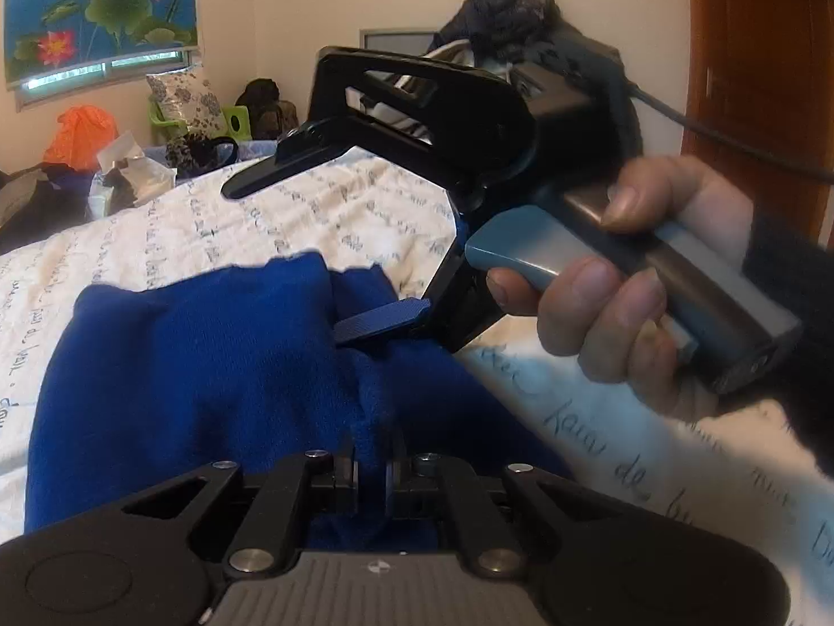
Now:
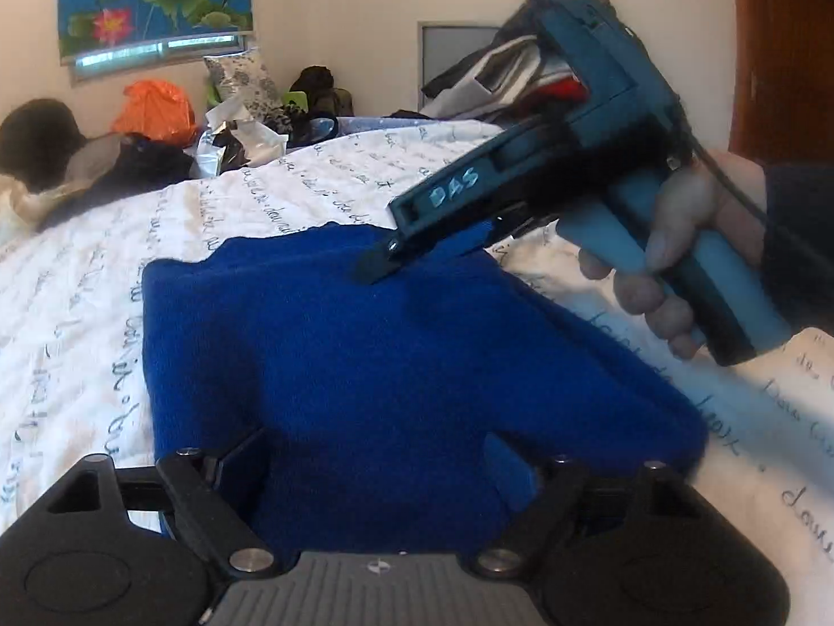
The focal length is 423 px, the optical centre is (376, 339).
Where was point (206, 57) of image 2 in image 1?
[149, 75]
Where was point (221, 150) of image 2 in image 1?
[110, 190]
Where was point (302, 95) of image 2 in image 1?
[244, 109]
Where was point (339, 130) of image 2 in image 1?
[238, 155]
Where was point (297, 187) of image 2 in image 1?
[138, 238]
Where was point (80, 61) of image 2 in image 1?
[25, 84]
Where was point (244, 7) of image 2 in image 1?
[189, 22]
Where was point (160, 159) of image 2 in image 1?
[58, 201]
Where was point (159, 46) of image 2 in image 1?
[103, 66]
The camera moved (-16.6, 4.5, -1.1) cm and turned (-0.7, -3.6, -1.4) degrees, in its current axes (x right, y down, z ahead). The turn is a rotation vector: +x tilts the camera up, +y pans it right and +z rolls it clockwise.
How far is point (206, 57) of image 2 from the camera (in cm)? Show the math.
Same point in image 1: (149, 75)
Lens distortion: too large to triangulate
Depth ~ 177.3 cm
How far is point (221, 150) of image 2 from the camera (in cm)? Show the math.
Same point in image 1: (110, 190)
Lens distortion: too large to triangulate
Depth ~ 67.3 cm
